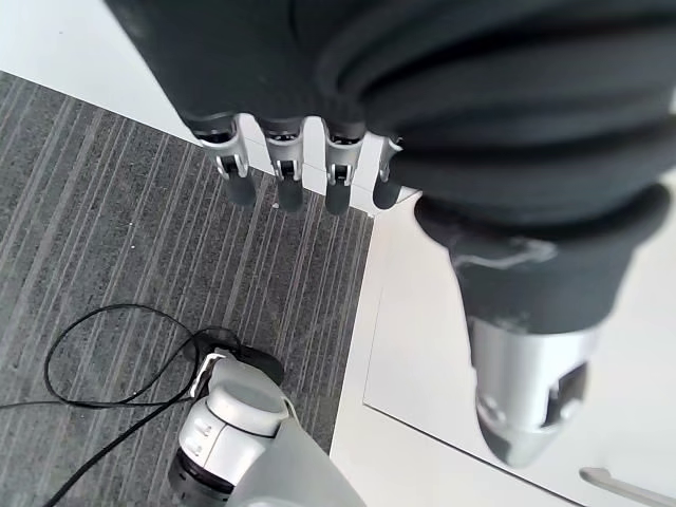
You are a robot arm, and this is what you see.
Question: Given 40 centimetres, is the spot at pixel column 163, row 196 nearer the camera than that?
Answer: no

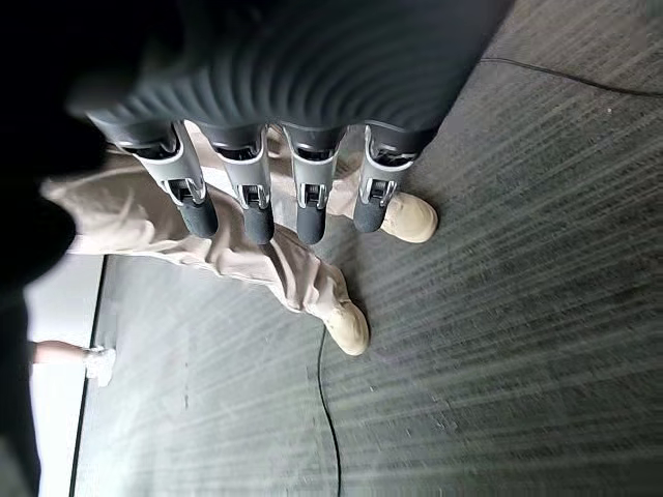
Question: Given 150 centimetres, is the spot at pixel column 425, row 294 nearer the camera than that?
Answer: yes

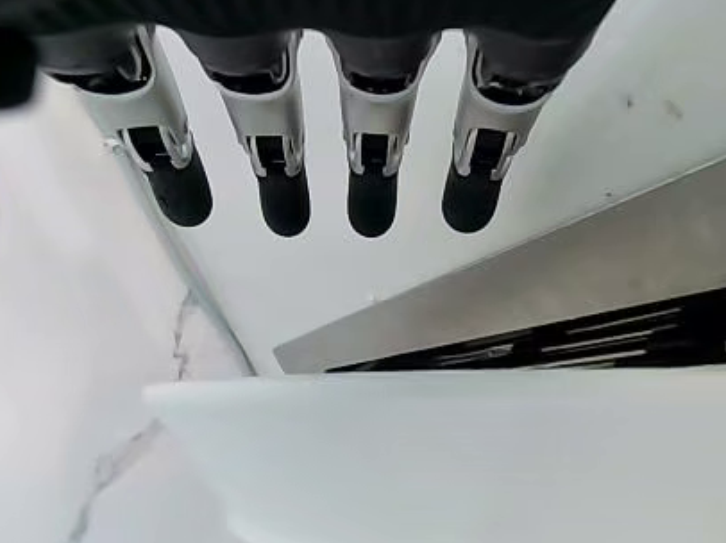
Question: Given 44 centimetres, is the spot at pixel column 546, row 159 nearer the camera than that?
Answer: yes

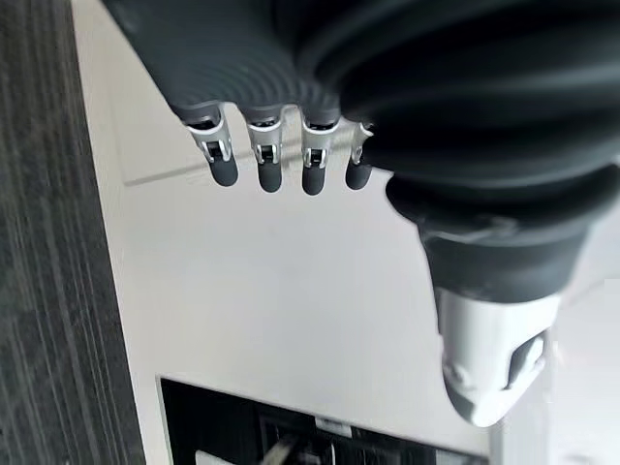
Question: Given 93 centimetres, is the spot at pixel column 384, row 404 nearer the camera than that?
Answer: yes

